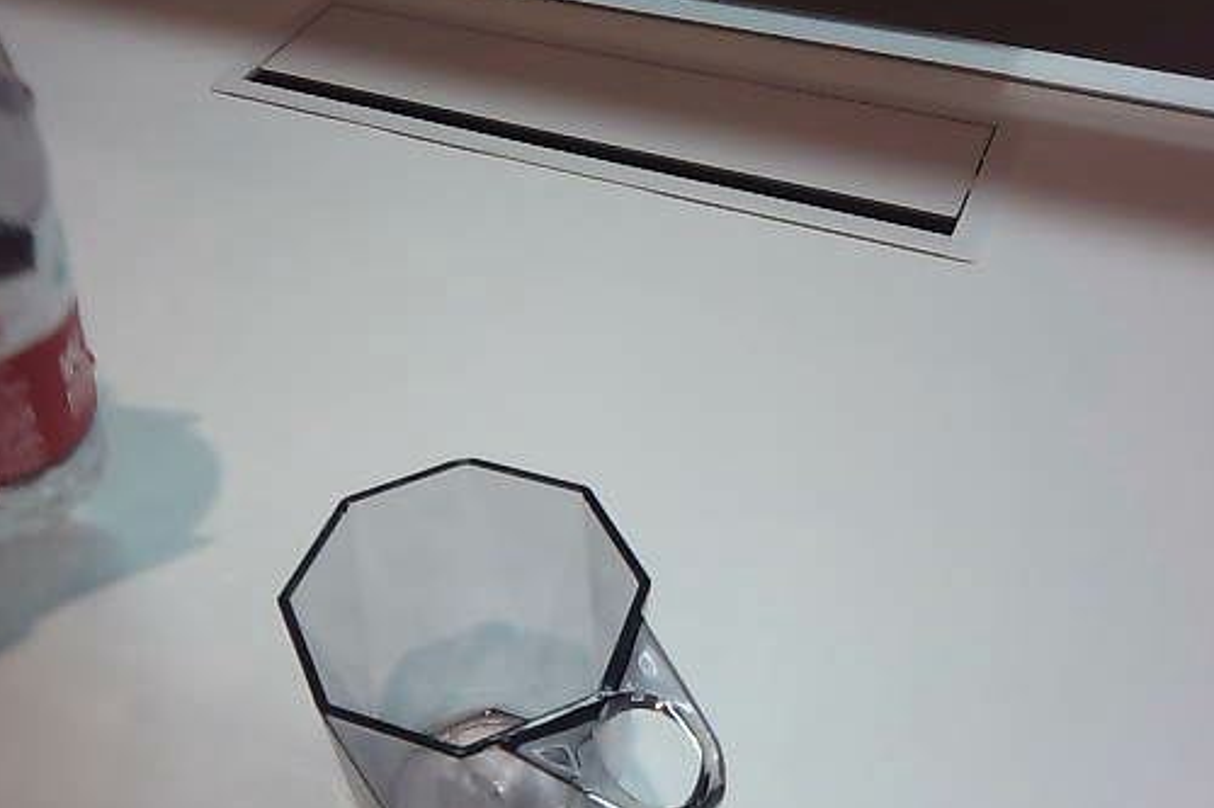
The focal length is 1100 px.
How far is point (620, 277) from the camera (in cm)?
47.6
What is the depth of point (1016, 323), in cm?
44.3
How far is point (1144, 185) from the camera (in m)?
0.497
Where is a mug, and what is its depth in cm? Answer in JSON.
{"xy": [530, 755], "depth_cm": 22.2}
